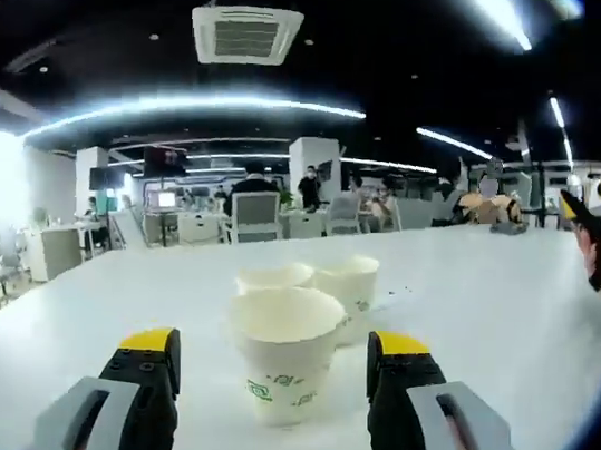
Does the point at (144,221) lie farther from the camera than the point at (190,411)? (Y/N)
Y
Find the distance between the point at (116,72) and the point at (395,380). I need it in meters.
3.07 m
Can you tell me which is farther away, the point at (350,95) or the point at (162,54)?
the point at (350,95)
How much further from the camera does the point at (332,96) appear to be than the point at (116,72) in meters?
1.19 m
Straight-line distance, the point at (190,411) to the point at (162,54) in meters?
2.71 m
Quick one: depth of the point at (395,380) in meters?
0.07 m
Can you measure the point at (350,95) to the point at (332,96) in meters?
0.24 m
